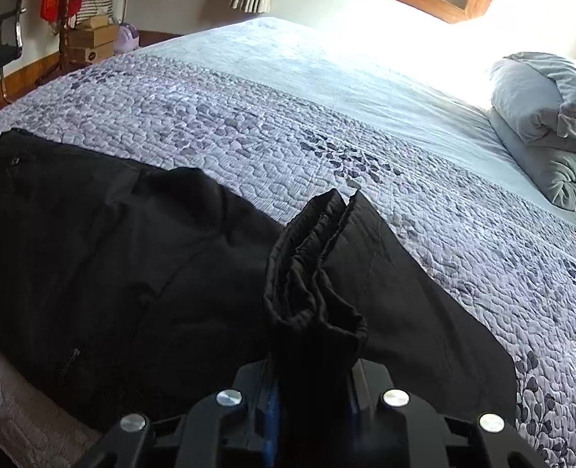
Estimate the true distance between the quilted bed at <464, 213> and the black pants at <103, 264>. [mm] -> 541 mm
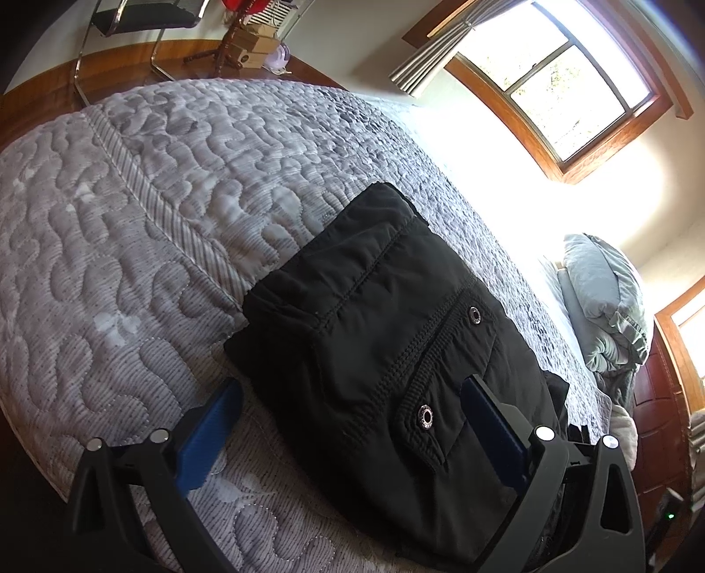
Estimate the true distance between pixel <131, 301> and the grey quilted bed at <132, 212>. [mm] -> 56 mm
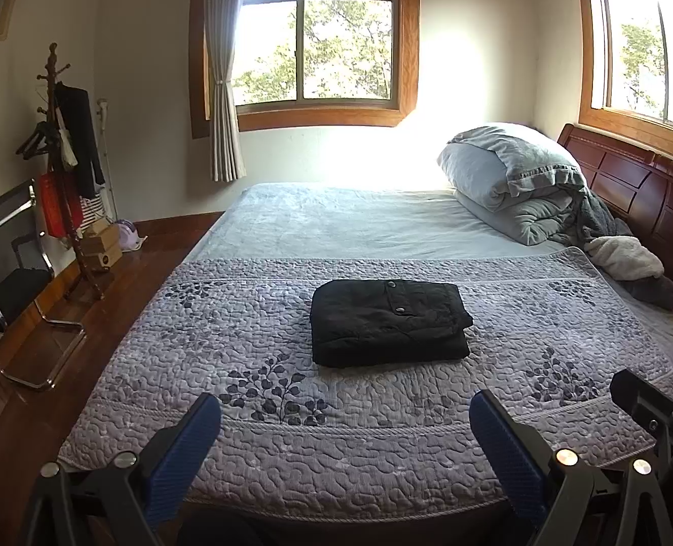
Estimate the true distance between the pants at <388, 322> and the bed at <345, 223>. [mm] -> 772 mm
